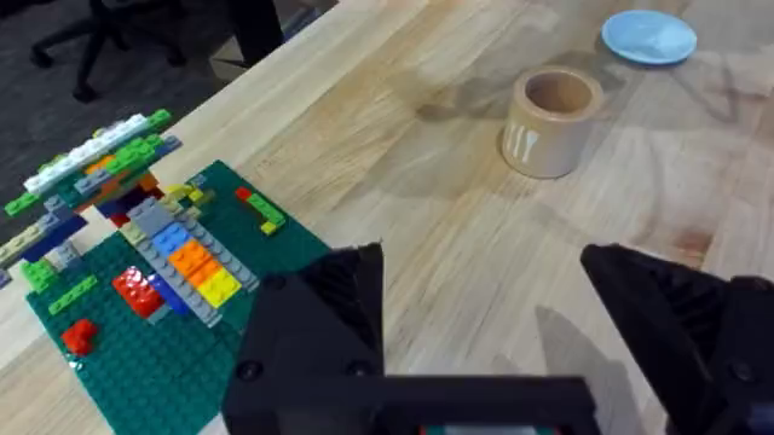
Operator: Find the true width of the container at [553, 120]. I need it in millimeters. Digits only.
Robot: 57
Operator: How far from the camera would you say the container at [553, 120] is? I need it in millimeters. Digits only.
Robot: 283
